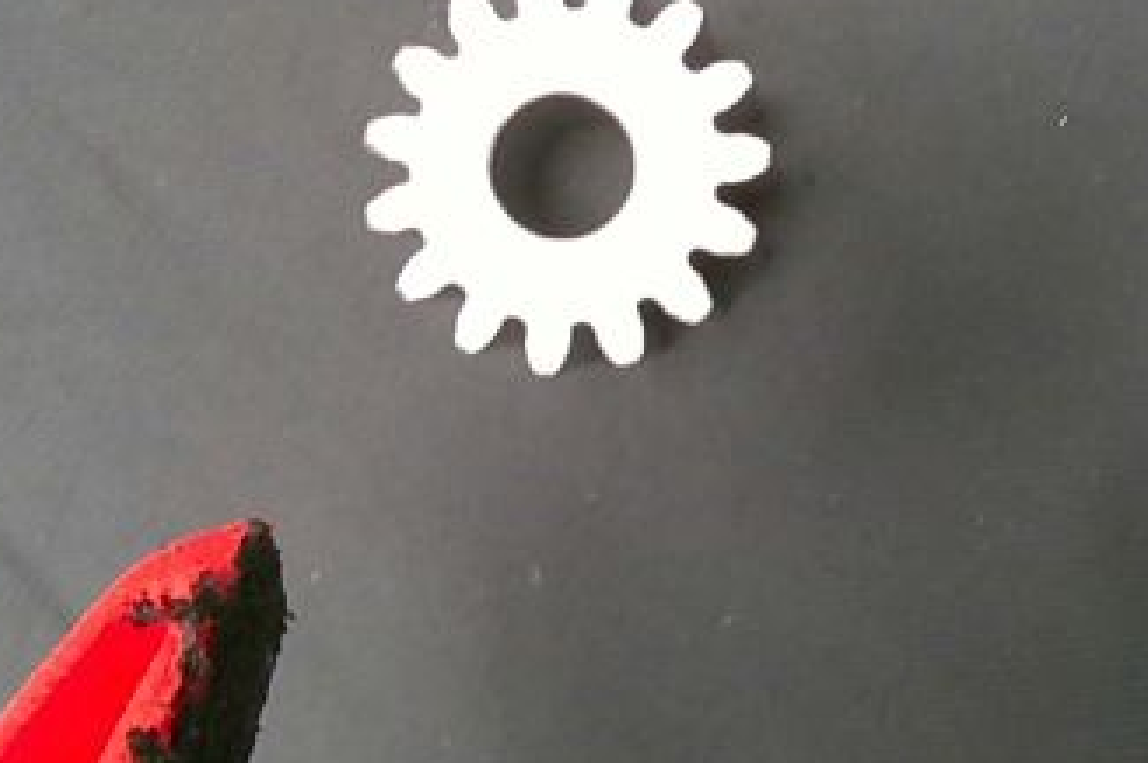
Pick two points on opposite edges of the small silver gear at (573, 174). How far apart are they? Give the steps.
Actual size ≈ 3.7 cm
Edges: (457, 58), (709, 310)
Apparent size = √((709 − 457)² + (310 − 58)²) = 356 px
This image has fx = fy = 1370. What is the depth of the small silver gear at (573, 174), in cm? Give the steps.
Depth = focal length × actual size ÷ apparent size = 1370 × 3.7 ÷ 356 = 14.2 cm
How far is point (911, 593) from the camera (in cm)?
15.7
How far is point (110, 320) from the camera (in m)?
0.171
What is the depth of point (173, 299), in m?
0.170
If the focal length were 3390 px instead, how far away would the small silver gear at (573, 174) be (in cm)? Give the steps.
Depth = focal length × actual size ÷ apparent size = 3390 × 3.7 ÷ 356 = 35.2 cm
